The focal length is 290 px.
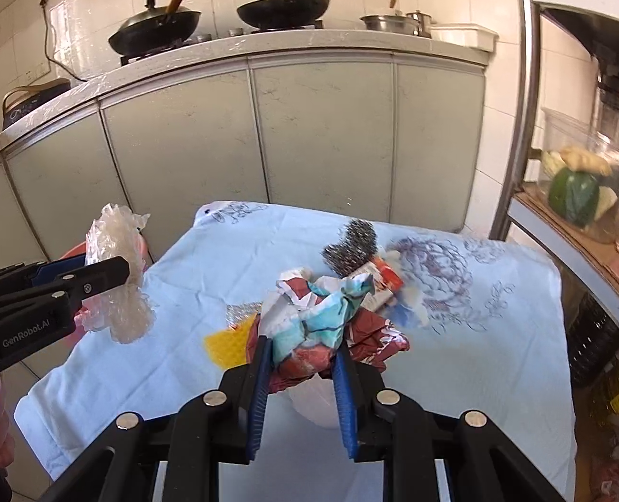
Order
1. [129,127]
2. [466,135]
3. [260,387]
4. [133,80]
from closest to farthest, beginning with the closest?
1. [260,387]
2. [133,80]
3. [129,127]
4. [466,135]

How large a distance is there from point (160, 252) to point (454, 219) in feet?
3.562

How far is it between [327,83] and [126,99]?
0.515 m

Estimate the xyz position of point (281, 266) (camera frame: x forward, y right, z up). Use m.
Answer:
(0.348, -0.033, -0.018)

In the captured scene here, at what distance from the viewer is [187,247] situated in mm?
386

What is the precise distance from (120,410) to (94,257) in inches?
5.75

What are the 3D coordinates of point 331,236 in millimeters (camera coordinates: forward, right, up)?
(382, 29, 19)

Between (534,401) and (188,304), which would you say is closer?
(534,401)

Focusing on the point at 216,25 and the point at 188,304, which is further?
the point at 216,25

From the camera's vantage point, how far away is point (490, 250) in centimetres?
31.3

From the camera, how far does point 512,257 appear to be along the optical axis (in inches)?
11.79

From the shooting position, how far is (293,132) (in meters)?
0.737

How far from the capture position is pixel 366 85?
2.306ft

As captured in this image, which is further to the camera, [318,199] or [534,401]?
[318,199]

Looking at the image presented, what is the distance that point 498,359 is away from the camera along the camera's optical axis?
0.221m

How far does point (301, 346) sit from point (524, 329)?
10.46 inches

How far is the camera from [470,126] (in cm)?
85.0

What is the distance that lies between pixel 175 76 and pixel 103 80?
0.619ft

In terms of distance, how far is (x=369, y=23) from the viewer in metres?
0.719

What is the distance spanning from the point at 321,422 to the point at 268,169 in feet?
2.296

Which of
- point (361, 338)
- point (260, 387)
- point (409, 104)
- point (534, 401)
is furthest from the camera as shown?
point (409, 104)

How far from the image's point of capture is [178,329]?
27.8cm

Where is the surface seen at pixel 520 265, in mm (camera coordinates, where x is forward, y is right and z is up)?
(291, 258, -13)
